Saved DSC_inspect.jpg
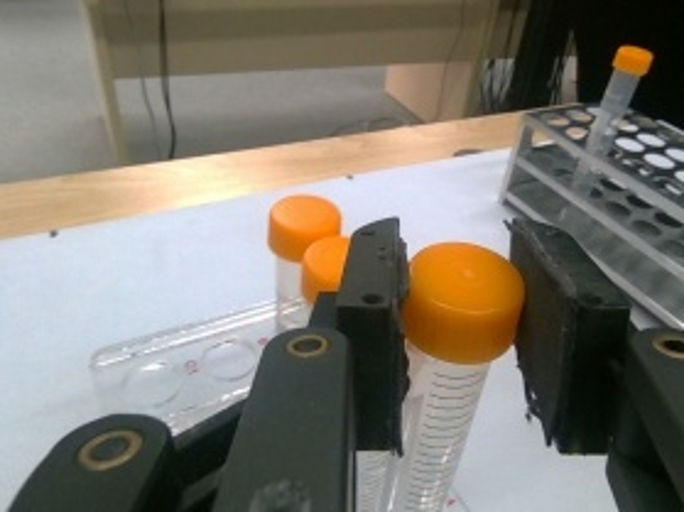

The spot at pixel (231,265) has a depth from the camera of thirty-two centimetres.
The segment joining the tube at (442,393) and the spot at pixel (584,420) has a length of three centimetres.
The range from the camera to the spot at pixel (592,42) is one hundred thirty-five centimetres.
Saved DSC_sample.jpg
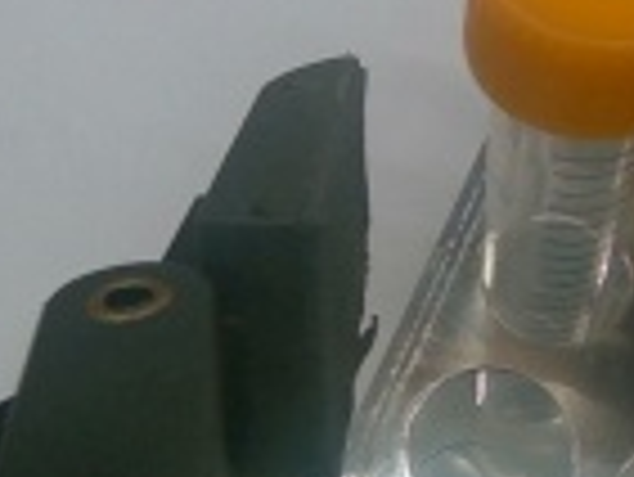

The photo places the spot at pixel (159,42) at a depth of twenty-three centimetres.
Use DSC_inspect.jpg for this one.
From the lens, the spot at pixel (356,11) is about one hundred fifty-two centimetres away.
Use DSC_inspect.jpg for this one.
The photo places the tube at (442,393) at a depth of nine centimetres.
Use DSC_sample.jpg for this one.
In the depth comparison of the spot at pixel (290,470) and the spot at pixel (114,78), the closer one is the spot at pixel (290,470).
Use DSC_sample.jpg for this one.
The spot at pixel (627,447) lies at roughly eleven centimetres from the camera.
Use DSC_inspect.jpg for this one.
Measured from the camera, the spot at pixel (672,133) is thirty-five centimetres away.
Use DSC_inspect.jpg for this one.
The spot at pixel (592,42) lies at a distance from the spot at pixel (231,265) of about one hundred thirty-nine centimetres.
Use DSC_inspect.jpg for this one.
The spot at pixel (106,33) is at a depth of one hundred thirty-five centimetres.
